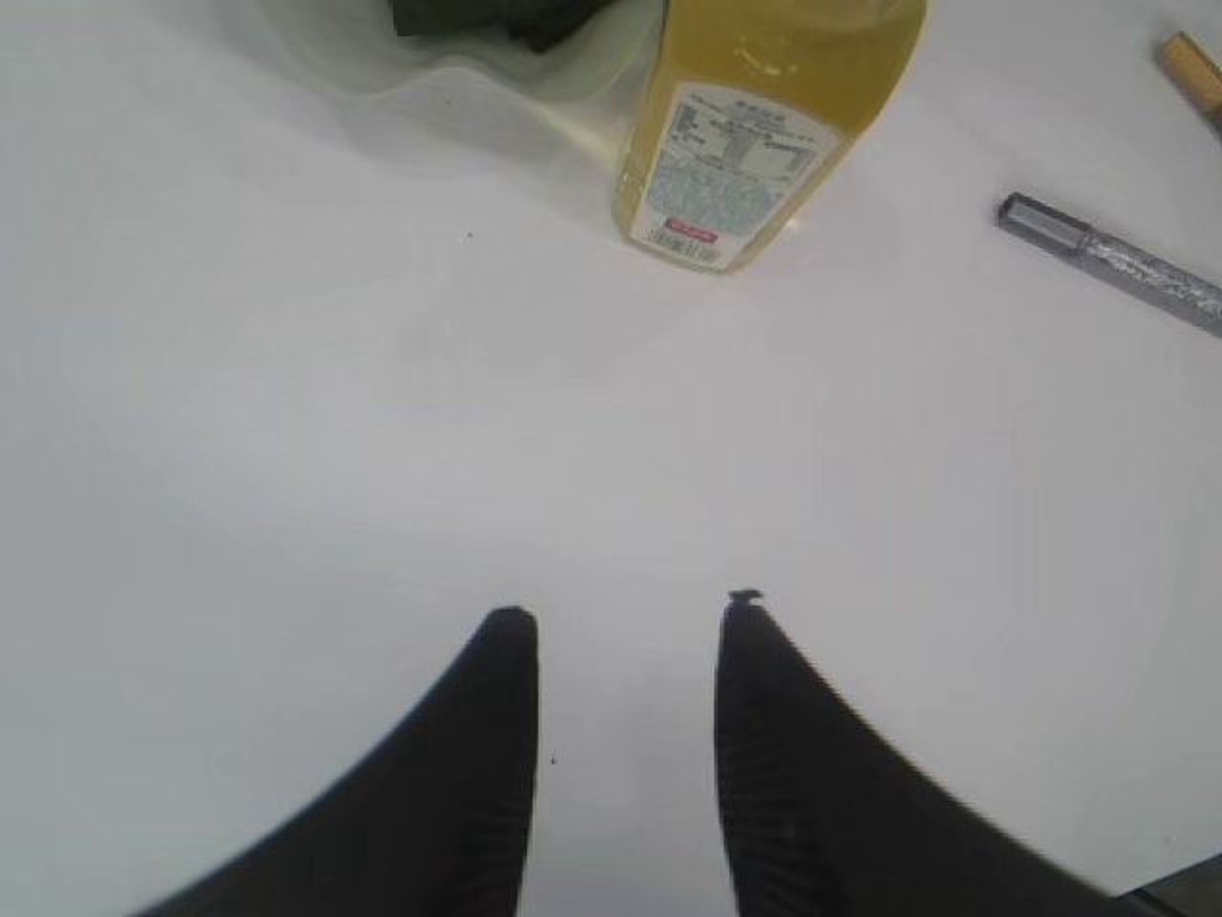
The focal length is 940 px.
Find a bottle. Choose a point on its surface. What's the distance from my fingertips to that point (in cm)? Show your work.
Where the fingertips would meet: pixel (629, 675), depth ≈ 12.0 cm
Bottle: pixel (762, 115), depth ≈ 22.9 cm
Ahead = object depth - fingertip depth = 22.9 - 12.0 = 10.9 cm
Right of the fingertips ≈ 3.4 cm
Down from the fingertips ≈ -10.8 cm
Distance = √(ahead² + right² + down²) = √(10.9² + 3.4² + (-10.8)²) = 15.7 cm
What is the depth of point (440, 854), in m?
0.07
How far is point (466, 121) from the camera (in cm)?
34.3
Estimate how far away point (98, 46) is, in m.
0.33
